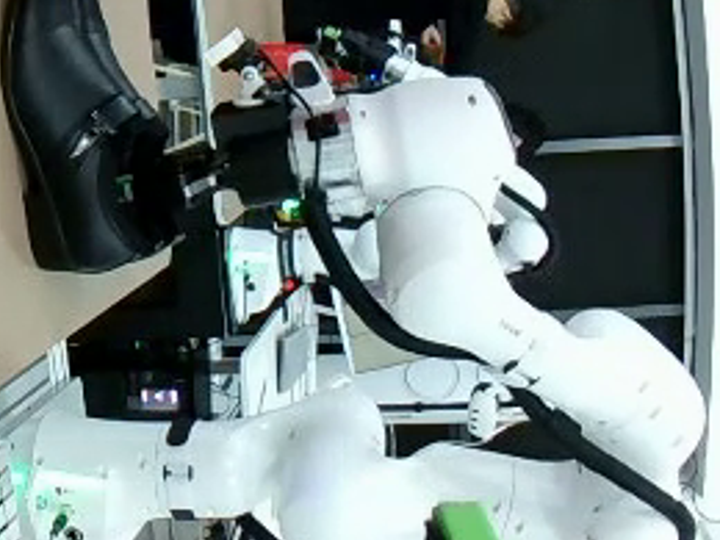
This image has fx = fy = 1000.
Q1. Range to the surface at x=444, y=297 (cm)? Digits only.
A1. 76

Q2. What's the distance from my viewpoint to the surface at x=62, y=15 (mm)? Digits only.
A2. 785

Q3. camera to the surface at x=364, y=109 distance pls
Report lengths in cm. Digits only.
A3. 81

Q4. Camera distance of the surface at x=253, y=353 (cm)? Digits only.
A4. 232

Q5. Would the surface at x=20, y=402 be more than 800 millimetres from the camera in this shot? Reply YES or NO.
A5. YES

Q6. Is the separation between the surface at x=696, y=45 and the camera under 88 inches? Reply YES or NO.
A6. NO

